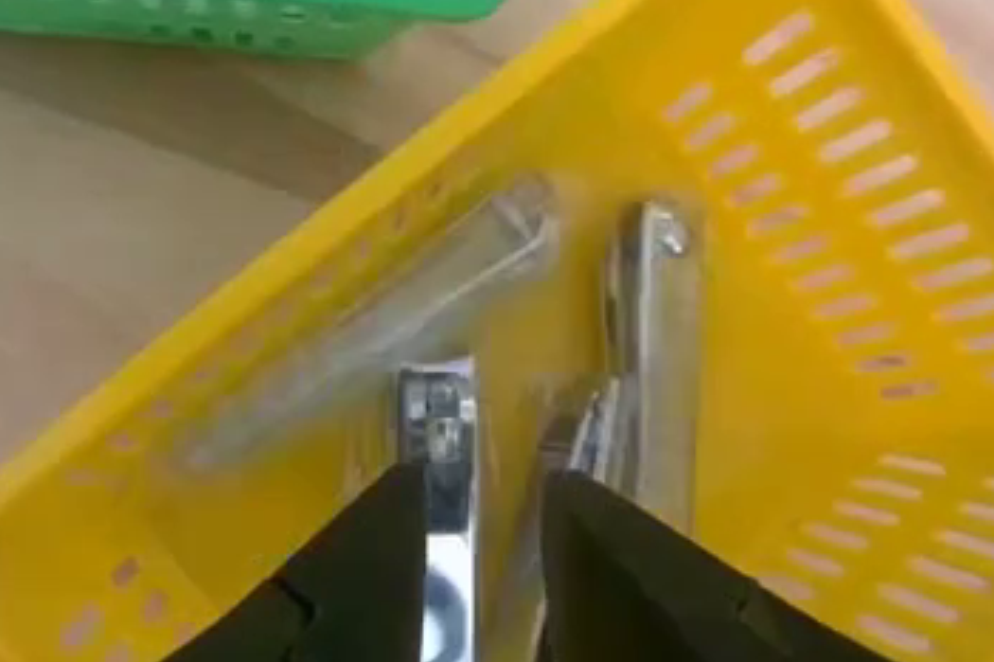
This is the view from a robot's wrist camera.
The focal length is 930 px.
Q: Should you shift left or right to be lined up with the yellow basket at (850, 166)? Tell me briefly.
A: Right, that's it.
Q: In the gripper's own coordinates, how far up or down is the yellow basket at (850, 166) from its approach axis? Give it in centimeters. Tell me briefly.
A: Moving 2.9 centimetres up aligns it.
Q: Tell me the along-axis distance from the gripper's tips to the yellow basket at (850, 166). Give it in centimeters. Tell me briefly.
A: Roughly 5.8 centimetres ahead of the tips.
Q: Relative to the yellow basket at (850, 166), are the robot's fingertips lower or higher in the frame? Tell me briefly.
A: The robot's fingertips are lower in the frame.
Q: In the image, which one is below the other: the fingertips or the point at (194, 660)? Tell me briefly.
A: In the image, the point at (194, 660) is below the fingertips.
